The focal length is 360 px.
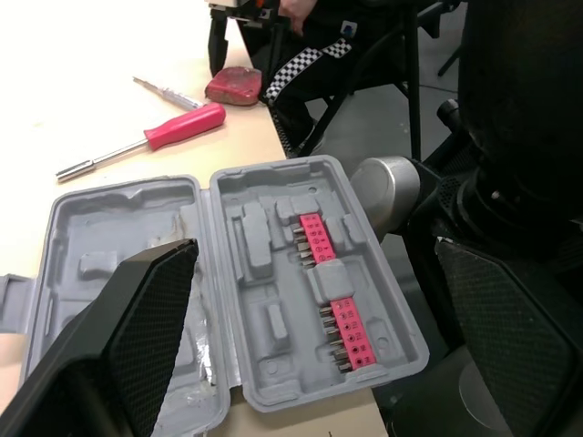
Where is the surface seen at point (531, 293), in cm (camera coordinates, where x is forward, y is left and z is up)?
(6.7, -4.6, -1.4)

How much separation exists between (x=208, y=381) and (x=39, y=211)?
219 millimetres

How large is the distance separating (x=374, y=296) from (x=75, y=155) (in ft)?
1.048

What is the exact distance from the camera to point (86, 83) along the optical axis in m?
0.436

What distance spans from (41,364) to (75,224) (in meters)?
0.278

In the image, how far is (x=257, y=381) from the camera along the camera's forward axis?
0.220 m

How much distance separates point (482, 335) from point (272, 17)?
0.376 m

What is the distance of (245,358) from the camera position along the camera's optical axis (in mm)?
230

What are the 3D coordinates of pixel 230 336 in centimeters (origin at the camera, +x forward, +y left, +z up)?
(24.3, 4.0, -8.0)

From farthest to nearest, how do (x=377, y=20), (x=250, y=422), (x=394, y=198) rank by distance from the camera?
(x=377, y=20) → (x=394, y=198) → (x=250, y=422)

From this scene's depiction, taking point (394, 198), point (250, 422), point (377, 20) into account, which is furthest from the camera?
point (377, 20)

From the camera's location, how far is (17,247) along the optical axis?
28.8 cm

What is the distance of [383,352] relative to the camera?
0.236 meters

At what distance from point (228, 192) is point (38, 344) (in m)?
0.174

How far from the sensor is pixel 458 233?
0.312 meters

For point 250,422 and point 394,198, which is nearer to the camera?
point 250,422

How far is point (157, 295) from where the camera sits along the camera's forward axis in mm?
73

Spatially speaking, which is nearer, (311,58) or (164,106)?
(164,106)

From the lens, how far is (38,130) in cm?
38.1

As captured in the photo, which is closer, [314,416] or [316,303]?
[314,416]

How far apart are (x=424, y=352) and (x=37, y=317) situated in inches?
10.11

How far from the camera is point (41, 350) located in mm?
229

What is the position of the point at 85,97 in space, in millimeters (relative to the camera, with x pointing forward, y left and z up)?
(418, 241, 143)
